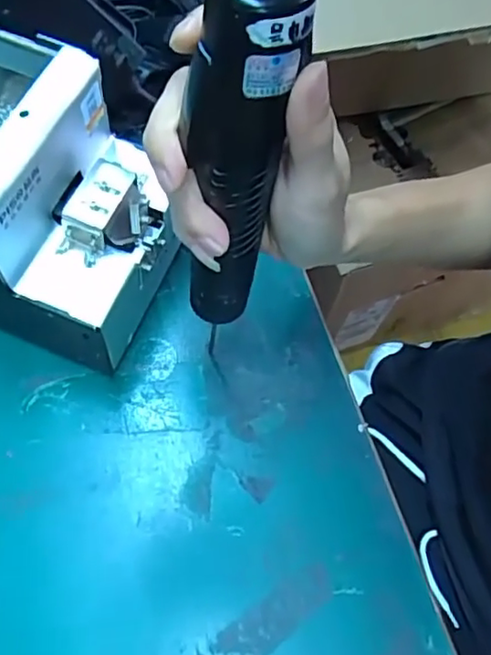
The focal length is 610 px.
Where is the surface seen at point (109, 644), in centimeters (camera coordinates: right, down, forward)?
(-7.5, 17.2, 34.8)

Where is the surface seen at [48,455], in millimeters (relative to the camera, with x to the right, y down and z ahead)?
(-122, 78, 380)

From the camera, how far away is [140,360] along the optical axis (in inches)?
16.00

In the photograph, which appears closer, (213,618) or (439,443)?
(213,618)

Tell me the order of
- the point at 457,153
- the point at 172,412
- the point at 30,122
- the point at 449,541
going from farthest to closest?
1. the point at 457,153
2. the point at 449,541
3. the point at 172,412
4. the point at 30,122

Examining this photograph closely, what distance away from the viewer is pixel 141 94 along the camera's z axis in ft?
1.49

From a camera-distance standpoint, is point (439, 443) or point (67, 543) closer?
point (67, 543)

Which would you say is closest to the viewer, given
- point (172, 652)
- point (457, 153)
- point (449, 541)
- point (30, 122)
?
point (30, 122)

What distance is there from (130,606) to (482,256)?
307 millimetres

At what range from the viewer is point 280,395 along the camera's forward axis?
407mm

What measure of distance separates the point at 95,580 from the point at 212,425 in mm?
111

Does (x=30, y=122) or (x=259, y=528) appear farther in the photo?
(x=259, y=528)

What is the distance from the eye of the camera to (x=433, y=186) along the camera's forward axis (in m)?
0.39

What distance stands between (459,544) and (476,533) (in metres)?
0.03

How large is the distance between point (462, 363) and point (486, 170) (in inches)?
7.77

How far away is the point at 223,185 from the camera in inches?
9.96

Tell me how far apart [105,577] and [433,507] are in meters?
0.29

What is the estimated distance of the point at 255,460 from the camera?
1.268 ft

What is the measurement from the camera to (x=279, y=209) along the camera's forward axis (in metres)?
0.27

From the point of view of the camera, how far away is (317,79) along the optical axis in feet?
0.70

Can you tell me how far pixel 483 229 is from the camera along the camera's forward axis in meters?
0.40

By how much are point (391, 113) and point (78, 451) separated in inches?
33.24

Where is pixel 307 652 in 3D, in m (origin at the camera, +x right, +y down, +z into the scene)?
(0.033, 0.176, 0.352)
